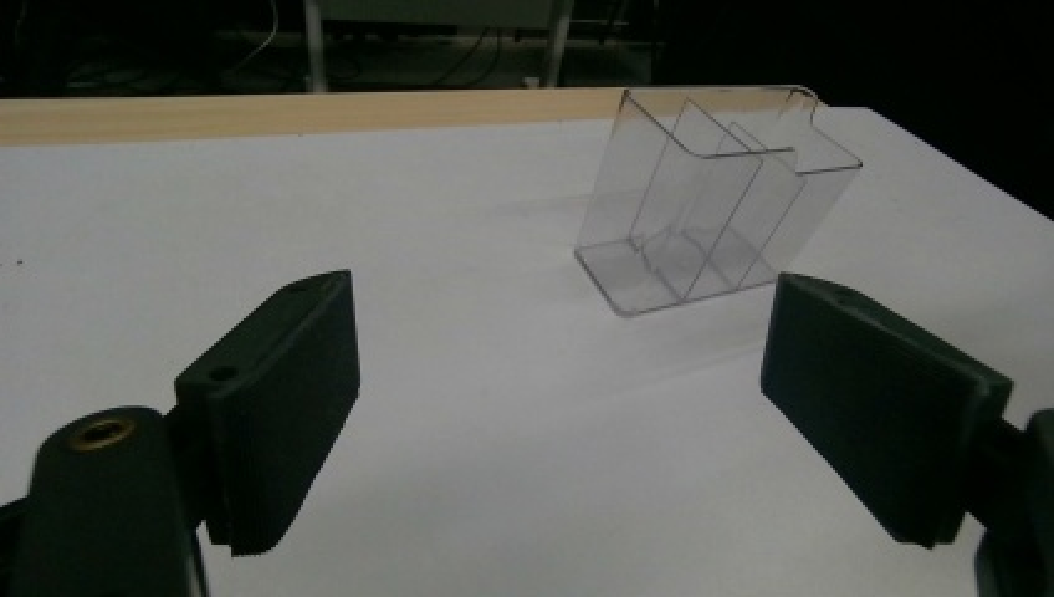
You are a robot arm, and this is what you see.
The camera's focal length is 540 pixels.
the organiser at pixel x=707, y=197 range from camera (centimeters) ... 24.7
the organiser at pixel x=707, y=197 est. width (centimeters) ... 13.5
